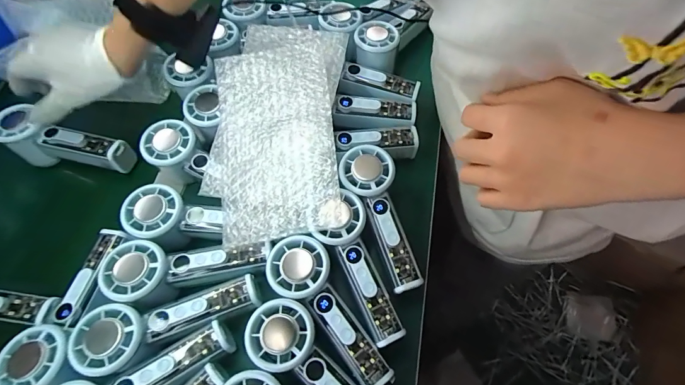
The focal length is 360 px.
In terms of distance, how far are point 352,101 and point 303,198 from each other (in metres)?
0.145

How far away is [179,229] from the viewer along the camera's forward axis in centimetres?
37.3

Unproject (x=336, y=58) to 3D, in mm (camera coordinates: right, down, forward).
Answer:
(-6, -154, 411)

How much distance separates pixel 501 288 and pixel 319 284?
2.989 ft

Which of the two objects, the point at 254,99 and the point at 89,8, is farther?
the point at 89,8

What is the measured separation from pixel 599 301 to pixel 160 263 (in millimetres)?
1143

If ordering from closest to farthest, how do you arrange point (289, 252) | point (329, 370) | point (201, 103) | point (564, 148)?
1. point (564, 148)
2. point (329, 370)
3. point (289, 252)
4. point (201, 103)

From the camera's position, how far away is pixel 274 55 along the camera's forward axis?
0.413m

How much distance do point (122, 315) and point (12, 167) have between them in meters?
0.361

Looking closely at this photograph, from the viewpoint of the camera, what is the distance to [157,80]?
50.7 cm

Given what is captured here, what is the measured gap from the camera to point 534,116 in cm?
20.9

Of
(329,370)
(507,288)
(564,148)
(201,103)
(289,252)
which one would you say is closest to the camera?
(564,148)

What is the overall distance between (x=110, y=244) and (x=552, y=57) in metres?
0.419

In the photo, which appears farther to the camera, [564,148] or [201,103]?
[201,103]

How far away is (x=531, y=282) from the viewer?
41.67 inches

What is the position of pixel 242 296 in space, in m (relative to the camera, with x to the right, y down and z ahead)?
(-0.095, 0.100, 0.351)

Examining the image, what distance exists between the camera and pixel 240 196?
0.369 metres

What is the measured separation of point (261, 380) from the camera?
295 mm

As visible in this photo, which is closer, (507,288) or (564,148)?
(564,148)

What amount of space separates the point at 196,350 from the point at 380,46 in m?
0.388

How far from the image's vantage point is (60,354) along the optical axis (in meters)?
0.315

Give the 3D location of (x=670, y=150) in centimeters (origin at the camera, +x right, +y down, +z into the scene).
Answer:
(17.0, -2.2, 17.7)

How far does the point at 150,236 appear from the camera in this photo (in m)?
0.359
